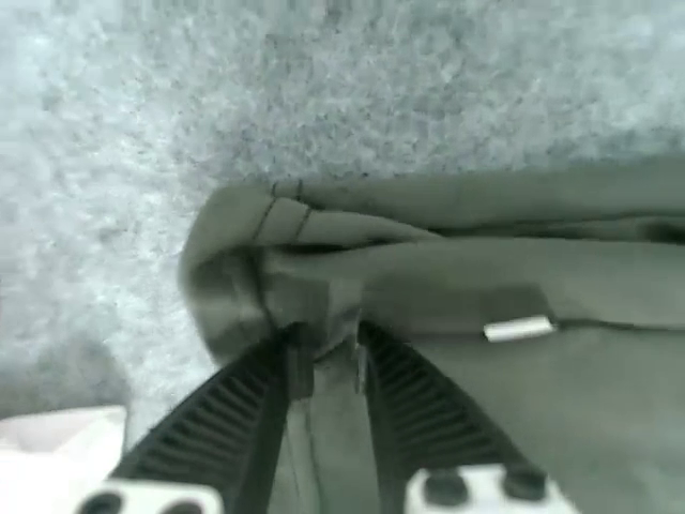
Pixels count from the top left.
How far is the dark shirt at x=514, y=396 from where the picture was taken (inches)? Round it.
It's roughly 5 in from the lens.

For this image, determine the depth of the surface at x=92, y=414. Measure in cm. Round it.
15 cm, roughly.

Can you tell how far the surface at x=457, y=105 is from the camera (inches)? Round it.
Its depth is about 5 in.

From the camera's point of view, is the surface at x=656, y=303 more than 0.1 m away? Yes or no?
yes

